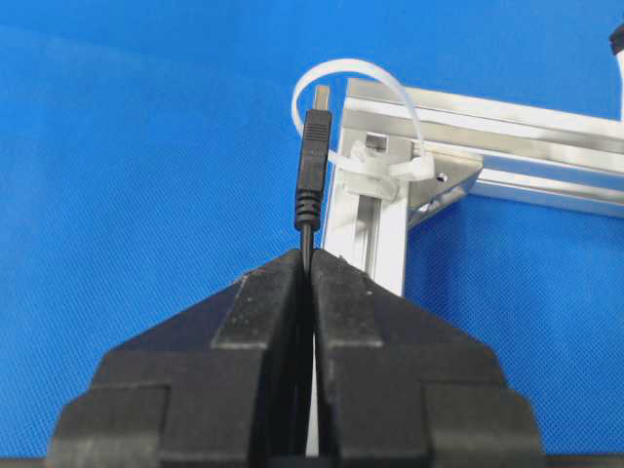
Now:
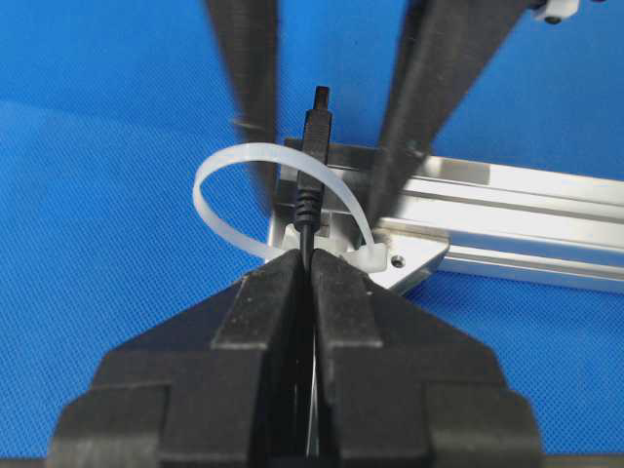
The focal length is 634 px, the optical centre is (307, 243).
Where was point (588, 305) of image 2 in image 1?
[596, 226]
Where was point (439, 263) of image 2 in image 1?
[472, 185]
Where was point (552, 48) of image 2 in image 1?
[573, 19]
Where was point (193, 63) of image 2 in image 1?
[264, 23]
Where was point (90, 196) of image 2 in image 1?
[180, 126]
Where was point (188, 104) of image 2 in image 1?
[261, 56]
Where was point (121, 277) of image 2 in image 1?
[208, 190]
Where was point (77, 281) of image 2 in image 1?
[172, 192]
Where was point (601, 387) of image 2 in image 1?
[604, 289]
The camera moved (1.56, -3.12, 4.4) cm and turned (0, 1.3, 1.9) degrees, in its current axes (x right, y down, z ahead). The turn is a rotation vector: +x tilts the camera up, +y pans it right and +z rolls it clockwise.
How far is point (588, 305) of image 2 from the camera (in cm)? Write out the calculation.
In image 1: (596, 226)
Lens distortion: small
Corrected for the turn = (596, 226) rotated by (0, -1.3, -1.9) degrees = (578, 217)
Parallax in y = 217 - 305 = -88 px
Pixels from centre = 217 - 243 = -26 px
Depth = (focal length * move down - pixels from centre * move ahead) / parallax = (634 * (-3.12) - (-26) * 4.4) / (-88) = (-1978.08 - (-114.4)) / (-88) = -1863.68 / (-88) = 21.2 cm
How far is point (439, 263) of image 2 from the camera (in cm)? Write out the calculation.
In image 1: (472, 185)
Lens distortion: small
Corrected for the turn = (472, 185) rotated by (0, -1.3, -1.9) degrees = (455, 180)
Parallax in y = 180 - 263 = -83 px
Pixels from centre = 180 - 243 = -63 px
Depth = (focal length * move down - pixels from centre * move ahead) / parallax = (634 * (-3.12) - (-63) * 4.4) / (-83) = (-1978.08 - (-277.2)) / (-83) = -1700.88 / (-83) = 20.5 cm
